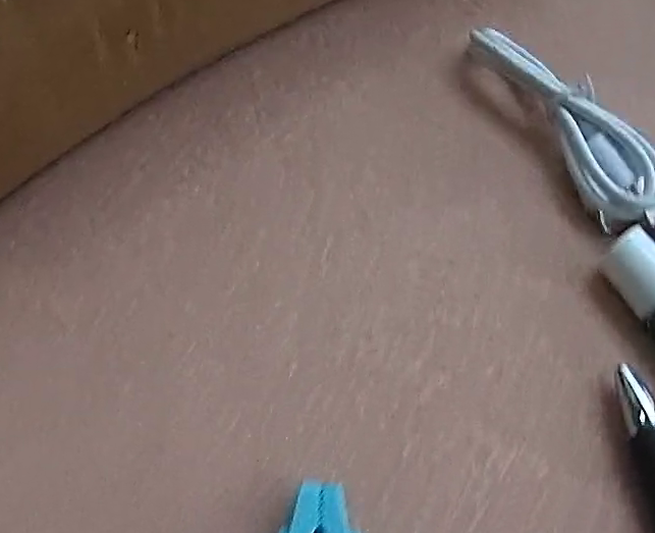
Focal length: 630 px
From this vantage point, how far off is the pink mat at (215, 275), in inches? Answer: The camera is 5.9 inches from the pink mat at (215, 275).
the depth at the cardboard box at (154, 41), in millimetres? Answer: 153 millimetres or so.
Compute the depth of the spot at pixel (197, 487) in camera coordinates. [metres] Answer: Somewhere near 0.125 metres.
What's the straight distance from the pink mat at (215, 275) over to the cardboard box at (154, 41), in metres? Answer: I get 0.065 metres.
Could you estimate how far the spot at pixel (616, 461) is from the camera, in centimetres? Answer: Depth: 12.9 centimetres.
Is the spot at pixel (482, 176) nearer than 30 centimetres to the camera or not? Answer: yes
